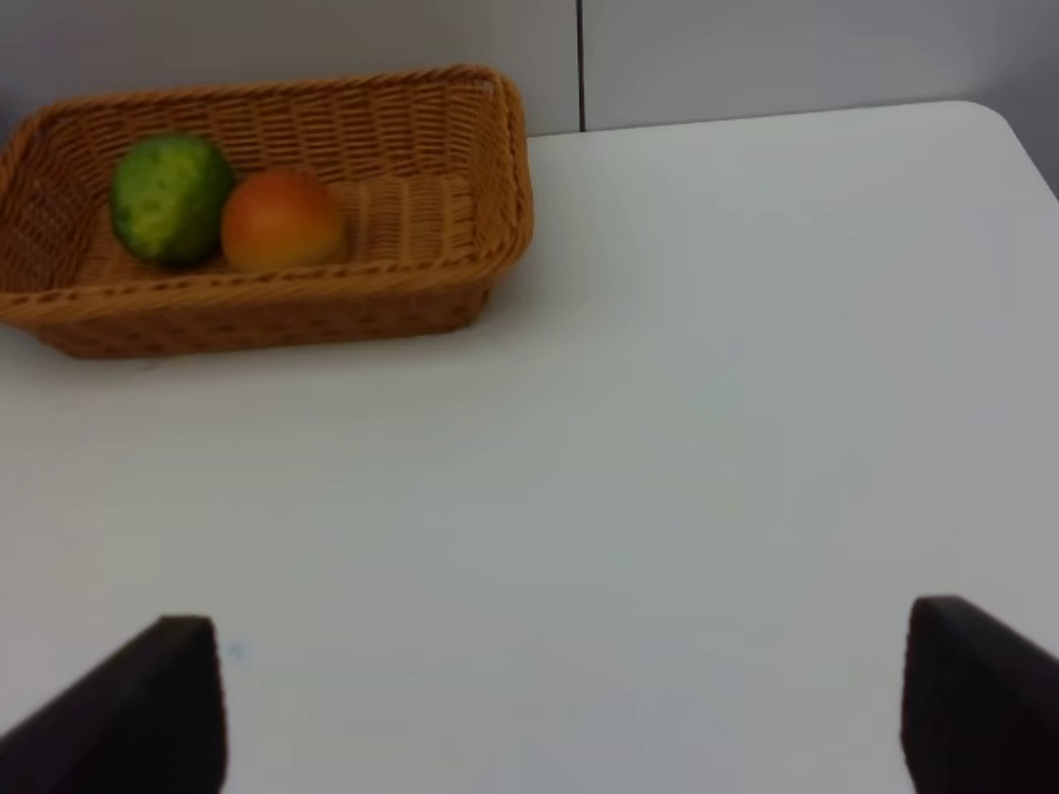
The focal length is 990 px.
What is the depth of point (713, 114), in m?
0.620
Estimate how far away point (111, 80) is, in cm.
58.5
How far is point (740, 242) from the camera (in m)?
0.550
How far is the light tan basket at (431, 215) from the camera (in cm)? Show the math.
True size ≈ 15.0 cm
Edges: (252, 84), (273, 347)
Size in pixels = √((273 - 252)² + (347 - 84)²) = 264 px
Distance = focal length × true size / size in pixels = 990 × 15.0 / 264 = 56.2 cm
